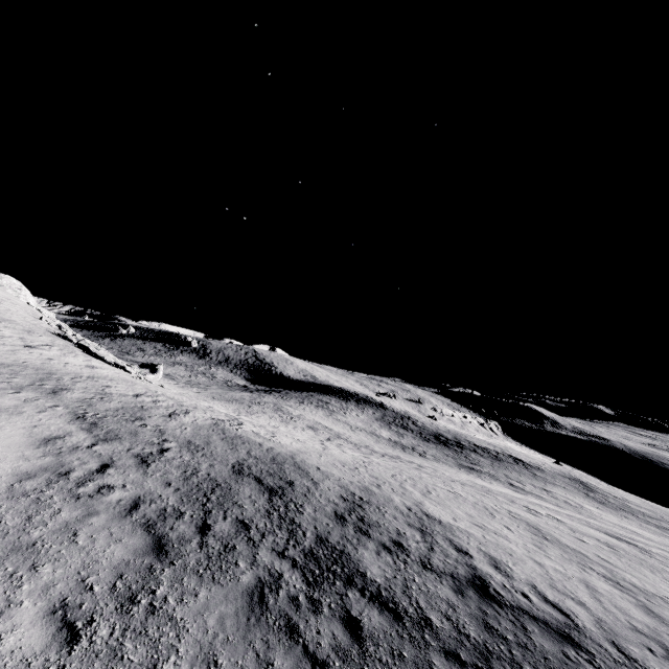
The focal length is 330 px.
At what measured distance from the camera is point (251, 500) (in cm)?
1016

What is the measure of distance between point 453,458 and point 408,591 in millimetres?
48225

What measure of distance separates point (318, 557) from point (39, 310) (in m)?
56.8

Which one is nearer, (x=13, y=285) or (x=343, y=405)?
(x=13, y=285)

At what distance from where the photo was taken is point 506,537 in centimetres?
1220

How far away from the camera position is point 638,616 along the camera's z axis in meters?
9.07

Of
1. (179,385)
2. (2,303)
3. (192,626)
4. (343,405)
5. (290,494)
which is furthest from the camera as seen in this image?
(343,405)

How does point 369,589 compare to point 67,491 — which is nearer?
point 369,589

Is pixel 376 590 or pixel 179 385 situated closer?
pixel 376 590

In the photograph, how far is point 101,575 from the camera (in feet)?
20.6

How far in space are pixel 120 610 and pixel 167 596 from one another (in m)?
0.76

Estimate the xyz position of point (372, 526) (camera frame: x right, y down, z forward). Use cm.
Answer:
(119, 597, 1041)

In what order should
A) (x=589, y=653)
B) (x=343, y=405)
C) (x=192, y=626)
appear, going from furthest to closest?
(x=343, y=405) → (x=589, y=653) → (x=192, y=626)

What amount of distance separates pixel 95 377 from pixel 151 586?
15083 mm

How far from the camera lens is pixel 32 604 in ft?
17.7

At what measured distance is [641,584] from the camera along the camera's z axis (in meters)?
11.3

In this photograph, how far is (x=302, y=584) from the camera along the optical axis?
289 inches

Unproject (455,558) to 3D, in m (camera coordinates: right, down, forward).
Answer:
(3.50, 6.50, 9.70)

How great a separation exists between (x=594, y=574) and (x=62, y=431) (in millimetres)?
18215

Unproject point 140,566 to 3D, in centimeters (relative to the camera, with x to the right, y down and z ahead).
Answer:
(-392, 468, 676)

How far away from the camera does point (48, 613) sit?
5.35 m

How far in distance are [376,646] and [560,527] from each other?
14.7 metres

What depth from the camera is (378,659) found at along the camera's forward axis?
6.03 m
